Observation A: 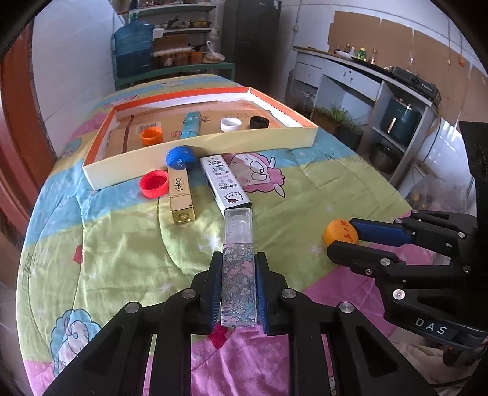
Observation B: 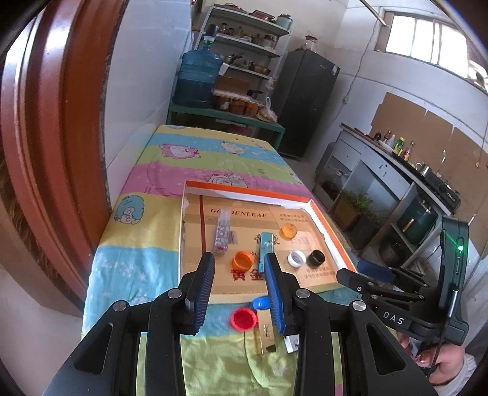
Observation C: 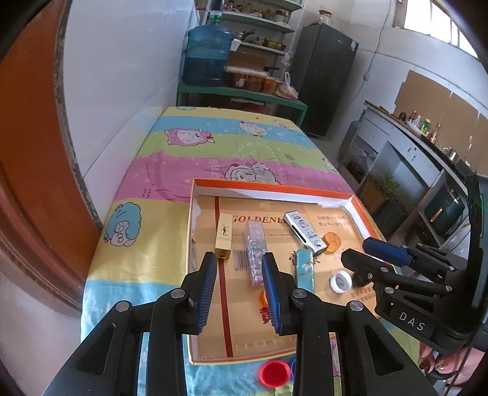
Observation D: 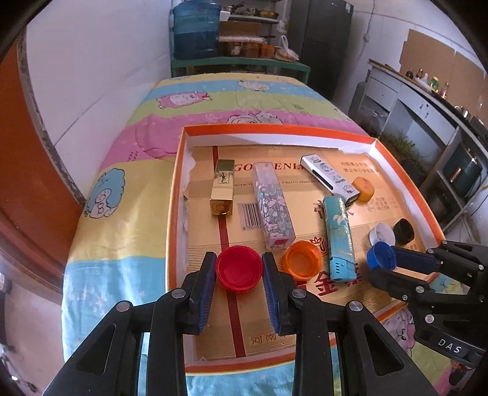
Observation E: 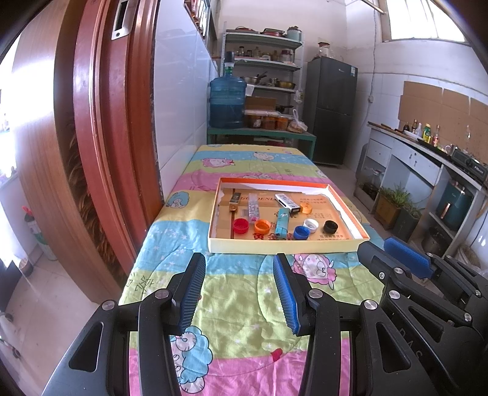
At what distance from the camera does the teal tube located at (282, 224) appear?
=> 35.2 centimetres
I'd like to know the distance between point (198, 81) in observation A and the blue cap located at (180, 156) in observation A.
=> 56.1 centimetres
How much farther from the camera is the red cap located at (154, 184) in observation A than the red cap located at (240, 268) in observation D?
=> 4.9 centimetres
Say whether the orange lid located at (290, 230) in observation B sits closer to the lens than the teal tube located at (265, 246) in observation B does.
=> No
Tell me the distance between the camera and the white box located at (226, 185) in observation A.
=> 16.7 centimetres
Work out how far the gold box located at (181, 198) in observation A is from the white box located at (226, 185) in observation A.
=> 4.2 centimetres
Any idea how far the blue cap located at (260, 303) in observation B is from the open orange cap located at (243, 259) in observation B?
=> 8.0 centimetres
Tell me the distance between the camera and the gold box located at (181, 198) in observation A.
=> 14.6 centimetres
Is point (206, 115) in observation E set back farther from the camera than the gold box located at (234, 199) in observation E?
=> Yes
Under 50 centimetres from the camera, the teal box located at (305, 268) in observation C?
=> Yes
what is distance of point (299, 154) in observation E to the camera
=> 83.9 centimetres
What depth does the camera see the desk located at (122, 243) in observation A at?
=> 12.9 centimetres
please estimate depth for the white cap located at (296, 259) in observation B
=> 31.0 centimetres
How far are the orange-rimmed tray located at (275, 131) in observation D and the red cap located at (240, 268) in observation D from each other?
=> 17.4 centimetres
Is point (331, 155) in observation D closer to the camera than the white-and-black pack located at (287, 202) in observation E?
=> Yes
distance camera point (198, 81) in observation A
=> 55.0 centimetres
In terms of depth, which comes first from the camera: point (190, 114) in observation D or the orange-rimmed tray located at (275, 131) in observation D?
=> The orange-rimmed tray located at (275, 131) in observation D
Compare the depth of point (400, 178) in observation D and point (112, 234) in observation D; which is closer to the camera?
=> Point (112, 234) in observation D
